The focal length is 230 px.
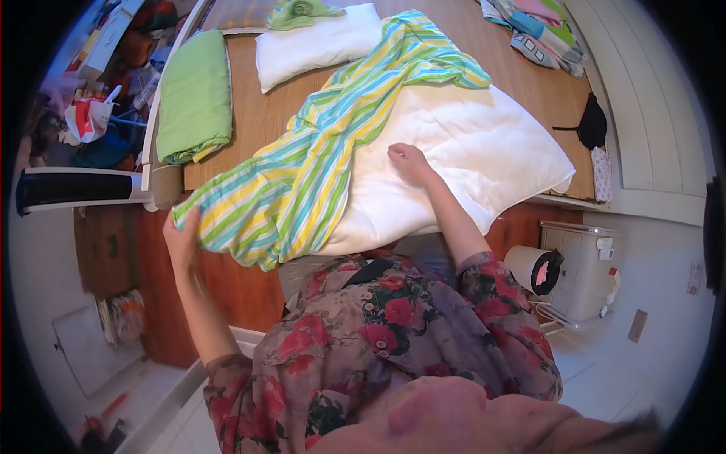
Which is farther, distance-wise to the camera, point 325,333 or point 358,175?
point 358,175

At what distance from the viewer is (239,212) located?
0.36 m

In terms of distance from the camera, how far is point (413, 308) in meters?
0.30

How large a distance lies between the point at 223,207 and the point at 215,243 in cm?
6.7

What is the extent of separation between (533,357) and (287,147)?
1.835 feet

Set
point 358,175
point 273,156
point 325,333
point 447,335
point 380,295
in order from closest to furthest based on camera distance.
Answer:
1. point 447,335
2. point 325,333
3. point 380,295
4. point 273,156
5. point 358,175

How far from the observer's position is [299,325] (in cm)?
28.2

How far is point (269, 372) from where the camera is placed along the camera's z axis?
22.1cm

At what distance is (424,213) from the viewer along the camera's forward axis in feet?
1.68

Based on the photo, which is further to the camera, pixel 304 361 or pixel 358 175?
pixel 358 175

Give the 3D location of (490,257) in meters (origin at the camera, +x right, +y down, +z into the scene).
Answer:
(0.221, 0.037, 0.372)

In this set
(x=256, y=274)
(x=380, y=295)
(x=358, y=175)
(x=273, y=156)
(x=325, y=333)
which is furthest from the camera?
(x=256, y=274)

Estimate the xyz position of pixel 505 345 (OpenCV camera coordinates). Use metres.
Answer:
(0.150, 0.118, 0.197)

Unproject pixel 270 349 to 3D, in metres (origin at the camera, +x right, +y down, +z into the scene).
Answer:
(-0.122, 0.144, 0.251)

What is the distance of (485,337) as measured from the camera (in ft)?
0.71

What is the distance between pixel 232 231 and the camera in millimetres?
357

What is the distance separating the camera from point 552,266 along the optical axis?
2.806ft

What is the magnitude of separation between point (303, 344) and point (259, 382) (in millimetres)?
73

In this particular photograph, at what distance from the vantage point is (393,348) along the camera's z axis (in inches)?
10.15

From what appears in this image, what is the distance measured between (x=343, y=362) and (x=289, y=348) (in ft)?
0.22

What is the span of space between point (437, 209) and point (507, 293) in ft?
0.76

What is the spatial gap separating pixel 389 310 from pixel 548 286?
1.02 meters

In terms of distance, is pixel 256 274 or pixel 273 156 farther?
pixel 256 274
